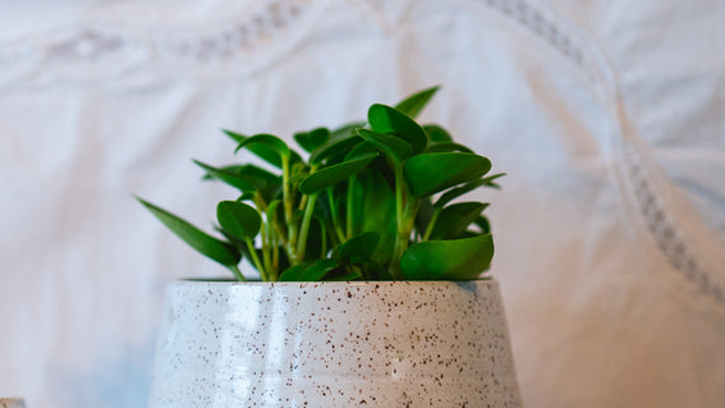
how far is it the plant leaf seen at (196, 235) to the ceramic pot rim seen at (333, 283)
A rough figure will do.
~2 in
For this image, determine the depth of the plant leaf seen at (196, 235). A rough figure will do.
~24 in
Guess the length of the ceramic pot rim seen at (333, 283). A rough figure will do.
~4 in
